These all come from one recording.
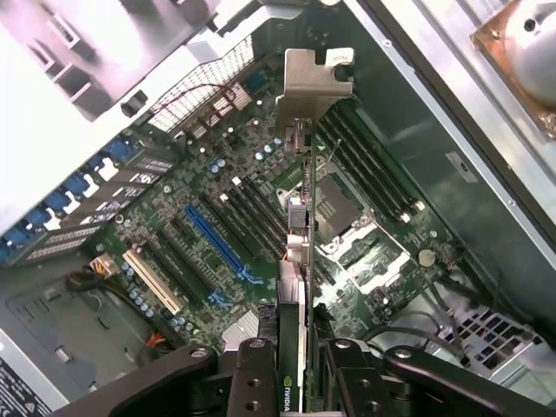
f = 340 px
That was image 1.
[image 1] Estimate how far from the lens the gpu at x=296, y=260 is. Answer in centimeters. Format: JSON {"result_cm": 15.8}
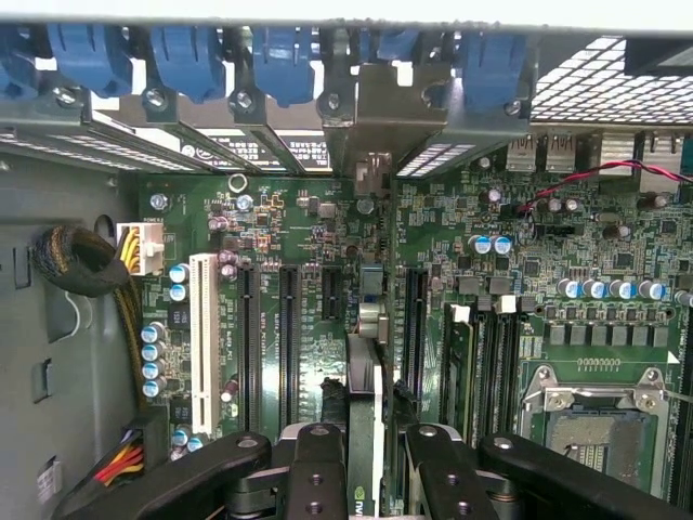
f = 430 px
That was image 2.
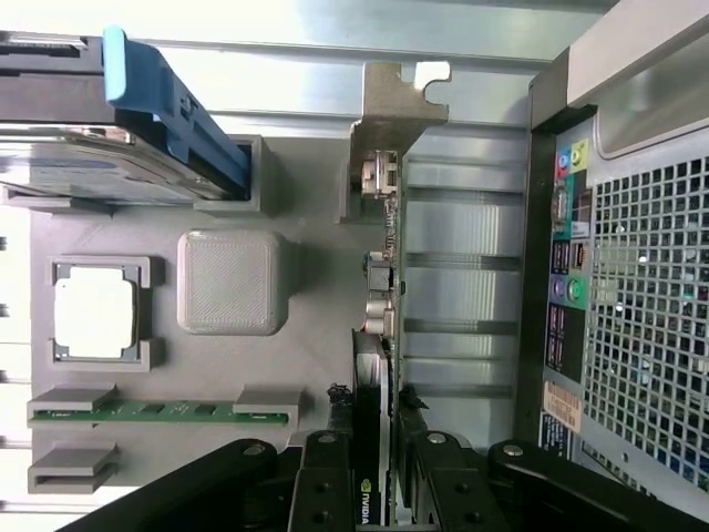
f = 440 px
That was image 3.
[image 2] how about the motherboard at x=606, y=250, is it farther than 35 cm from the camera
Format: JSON {"result": false}
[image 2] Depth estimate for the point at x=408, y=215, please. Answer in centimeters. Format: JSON {"result_cm": 20.7}
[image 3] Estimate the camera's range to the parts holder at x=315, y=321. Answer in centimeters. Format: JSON {"result_cm": 25.8}
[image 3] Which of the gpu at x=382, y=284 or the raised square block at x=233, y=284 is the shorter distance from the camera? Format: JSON {"result": "raised square block"}
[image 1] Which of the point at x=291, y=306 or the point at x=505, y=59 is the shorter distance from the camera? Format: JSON {"result": "point at x=291, y=306"}
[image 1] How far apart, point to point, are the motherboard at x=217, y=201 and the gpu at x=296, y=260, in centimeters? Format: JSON {"result_cm": 23.2}
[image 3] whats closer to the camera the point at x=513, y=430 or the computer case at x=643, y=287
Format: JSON {"result": "computer case at x=643, y=287"}
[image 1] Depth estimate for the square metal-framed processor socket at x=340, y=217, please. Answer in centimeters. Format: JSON {"result_cm": 37.7}
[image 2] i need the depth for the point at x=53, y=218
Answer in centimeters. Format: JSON {"result_cm": 15.7}
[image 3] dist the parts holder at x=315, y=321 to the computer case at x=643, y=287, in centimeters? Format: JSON {"result_cm": 16.4}
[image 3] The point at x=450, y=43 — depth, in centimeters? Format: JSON {"result_cm": 25.9}
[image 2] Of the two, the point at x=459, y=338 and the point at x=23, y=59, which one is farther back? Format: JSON {"result": "point at x=459, y=338"}
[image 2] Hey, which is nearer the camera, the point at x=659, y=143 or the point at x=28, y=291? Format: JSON {"result": "point at x=28, y=291"}
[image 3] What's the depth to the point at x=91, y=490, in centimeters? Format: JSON {"result_cm": 23.2}
